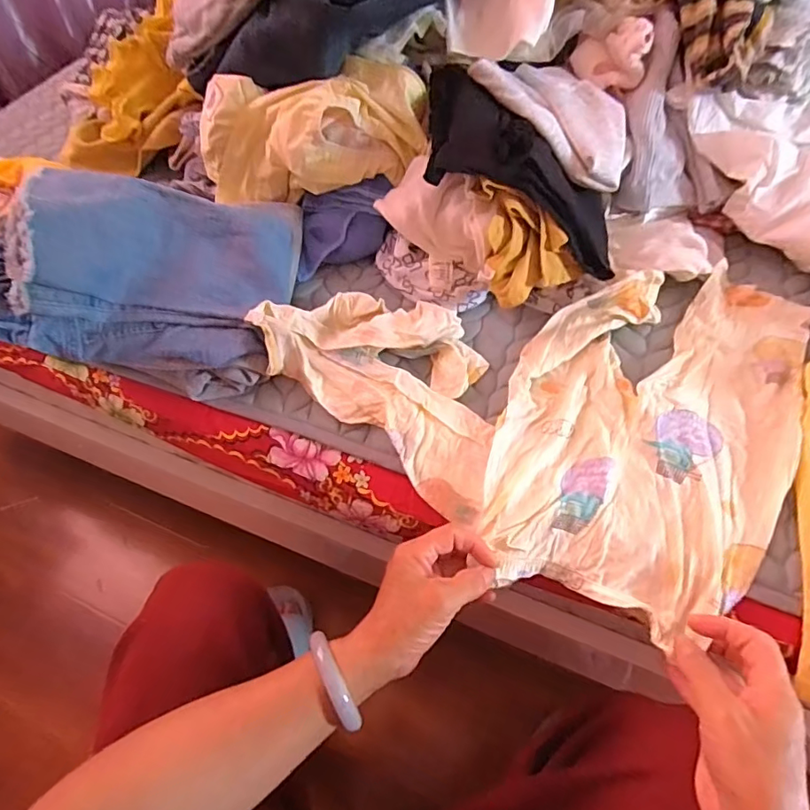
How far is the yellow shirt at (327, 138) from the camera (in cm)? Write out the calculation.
Opposite edges: (199, 141), (425, 109)
Actual span: about 25.3 cm
Span in the image = sqrt((425 - 199)^2 + (141 - 109)^2) = 228 px
Focal length: about 520 px
Depth = focal length * actual span / span in the image = 520 * 25.3 / 228 = 57.7 cm
